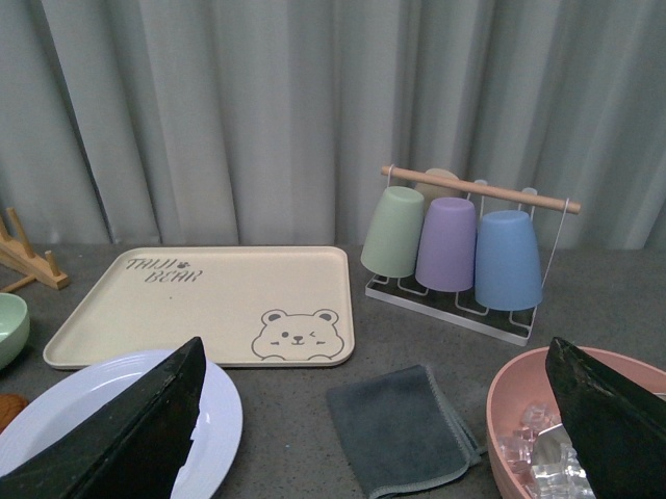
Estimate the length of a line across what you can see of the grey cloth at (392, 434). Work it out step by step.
Physical size ≈ 12.0 cm
Edges: (344, 451), (456, 413)
Size in pixels = √((456 - 344)² + (451 - 413)²) = 118 px
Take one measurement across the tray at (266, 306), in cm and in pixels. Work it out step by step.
Physical size ≈ 38.9 cm
Edges: (76, 308), (349, 306)
Size in pixels = √((349 - 76)² + (308 - 306)²) = 273 px
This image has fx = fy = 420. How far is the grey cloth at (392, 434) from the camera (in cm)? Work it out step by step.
Distance from the camera = focal length · physical size / size in pixels = 420 · 12.0 / 118 = 42.7 cm
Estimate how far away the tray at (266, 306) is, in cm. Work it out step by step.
Distance from the camera = focal length · physical size / size in pixels = 420 · 38.9 / 273 = 59.8 cm
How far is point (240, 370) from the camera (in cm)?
49.4
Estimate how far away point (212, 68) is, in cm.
60.3
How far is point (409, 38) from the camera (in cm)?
61.1
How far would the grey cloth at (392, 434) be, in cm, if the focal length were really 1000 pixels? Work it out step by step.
Distance from the camera = focal length · physical size / size in pixels = 1000 · 12.0 / 118 = 101.7 cm
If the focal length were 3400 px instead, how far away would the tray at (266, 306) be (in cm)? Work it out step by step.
Distance from the camera = focal length · physical size / size in pixels = 3400 · 38.9 / 273 = 484.5 cm
